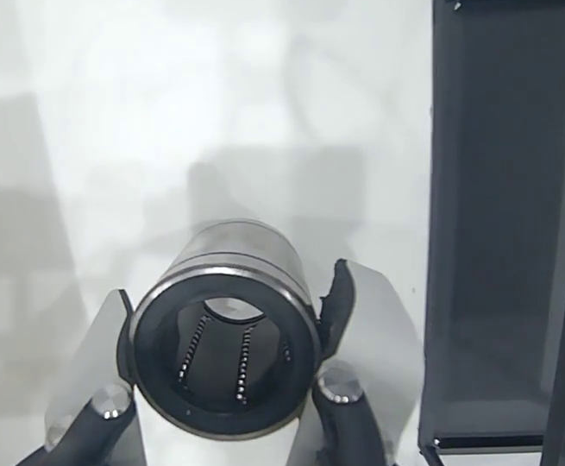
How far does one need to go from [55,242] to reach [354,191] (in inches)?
5.37

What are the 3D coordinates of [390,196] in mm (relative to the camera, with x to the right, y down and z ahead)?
(43, -15, 184)

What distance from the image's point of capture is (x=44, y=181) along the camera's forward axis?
174 millimetres

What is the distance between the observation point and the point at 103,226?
0.180m

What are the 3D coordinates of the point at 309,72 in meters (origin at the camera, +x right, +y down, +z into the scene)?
(0.009, -0.062, 0.174)

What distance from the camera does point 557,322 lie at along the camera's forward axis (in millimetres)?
830

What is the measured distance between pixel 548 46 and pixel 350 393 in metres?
0.897

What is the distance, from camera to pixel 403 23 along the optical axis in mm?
174

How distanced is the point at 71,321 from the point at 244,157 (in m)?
0.115

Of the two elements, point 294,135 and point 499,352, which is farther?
point 499,352

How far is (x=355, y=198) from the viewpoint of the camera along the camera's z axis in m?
0.183

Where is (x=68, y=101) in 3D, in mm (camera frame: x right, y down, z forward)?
(-91, -57, 169)

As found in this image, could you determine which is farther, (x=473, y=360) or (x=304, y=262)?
(x=473, y=360)

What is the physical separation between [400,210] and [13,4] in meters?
0.180

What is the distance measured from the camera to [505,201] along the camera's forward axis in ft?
2.674

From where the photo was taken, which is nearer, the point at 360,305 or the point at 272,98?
the point at 360,305

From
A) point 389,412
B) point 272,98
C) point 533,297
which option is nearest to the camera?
point 389,412

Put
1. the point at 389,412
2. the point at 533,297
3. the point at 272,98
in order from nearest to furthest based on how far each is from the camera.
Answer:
the point at 389,412 → the point at 272,98 → the point at 533,297

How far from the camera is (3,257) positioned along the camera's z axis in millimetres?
178

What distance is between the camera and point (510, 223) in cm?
81.8

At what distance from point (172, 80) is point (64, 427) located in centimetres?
14.2

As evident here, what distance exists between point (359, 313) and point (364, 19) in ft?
0.409

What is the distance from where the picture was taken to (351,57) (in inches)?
6.85
